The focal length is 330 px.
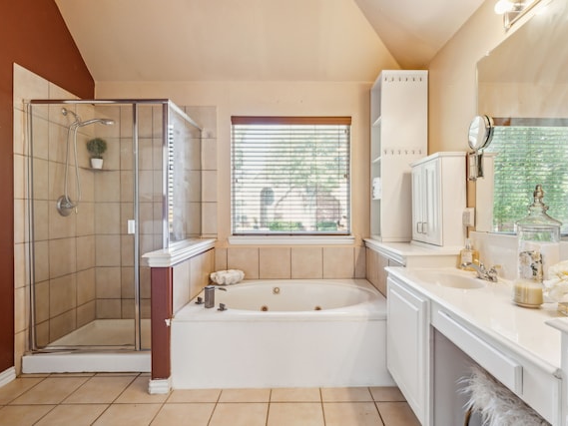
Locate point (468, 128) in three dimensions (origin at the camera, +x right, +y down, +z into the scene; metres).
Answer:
(1.12, -0.52, 1.94)

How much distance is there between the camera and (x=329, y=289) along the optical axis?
9.13 ft

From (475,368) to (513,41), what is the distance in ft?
4.97

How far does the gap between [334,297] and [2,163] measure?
8.26 feet

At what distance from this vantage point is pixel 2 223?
2103mm

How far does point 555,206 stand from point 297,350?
5.05 feet

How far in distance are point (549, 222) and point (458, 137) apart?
982 mm

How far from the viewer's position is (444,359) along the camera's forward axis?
139 cm

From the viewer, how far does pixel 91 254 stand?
8.45 feet

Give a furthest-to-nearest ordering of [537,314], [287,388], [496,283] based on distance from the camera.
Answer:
[287,388] → [496,283] → [537,314]

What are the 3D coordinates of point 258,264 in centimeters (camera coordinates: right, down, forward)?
(-23, 48, 299)

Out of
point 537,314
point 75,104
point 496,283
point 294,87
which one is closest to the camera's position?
point 537,314

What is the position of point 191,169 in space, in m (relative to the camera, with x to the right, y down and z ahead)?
(-0.79, -0.37, 2.81)

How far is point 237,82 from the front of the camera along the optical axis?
299cm

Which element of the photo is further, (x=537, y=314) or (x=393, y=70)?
(x=393, y=70)

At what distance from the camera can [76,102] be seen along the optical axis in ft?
7.86

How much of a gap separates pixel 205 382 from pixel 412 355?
127 centimetres

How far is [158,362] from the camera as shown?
79.1 inches

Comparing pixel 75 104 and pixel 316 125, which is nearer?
pixel 75 104

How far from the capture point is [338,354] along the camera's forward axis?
79.6 inches

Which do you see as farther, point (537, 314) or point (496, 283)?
point (496, 283)

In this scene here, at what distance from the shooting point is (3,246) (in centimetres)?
211

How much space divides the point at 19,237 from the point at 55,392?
1017 millimetres
